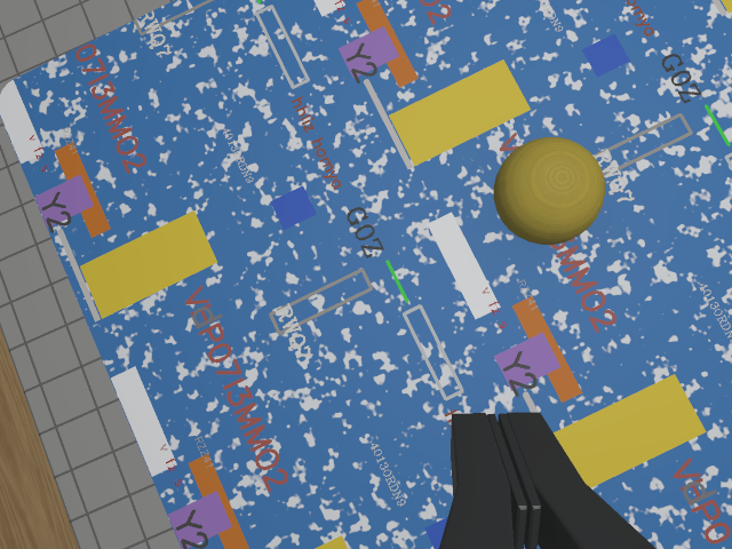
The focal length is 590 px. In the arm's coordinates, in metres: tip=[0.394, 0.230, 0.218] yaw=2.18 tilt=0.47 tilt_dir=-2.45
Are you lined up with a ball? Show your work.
Ball: at (549, 190)
Spot straight below the gripper: (448, 387)
Gap right in the picture ~ 0.036 m
Gap up in the picture ~ 0.074 m
Picture right, in the arm's axes = (cos(yaw), sin(yaw)) = (cos(2.18), sin(2.18)) = (-0.572, 0.820)
Picture up, in the arm's axes = (-sin(yaw), cos(yaw)) = (-0.820, -0.572)
Move = gap right * picture right + gap up * picture up = 0.036 * (-0.572, 0.820) + 0.074 * (-0.820, -0.572) = (-0.081, -0.013) m
Goal = tip + move = (0.394, 0.230) + (-0.081, -0.013) = (0.313, 0.217) m
Length of the move = sqrt((-0.081)**2 + (-0.013)**2) = 0.082 m
Lined up (within 0.02 m)? 0.082 >= 0.02, so no
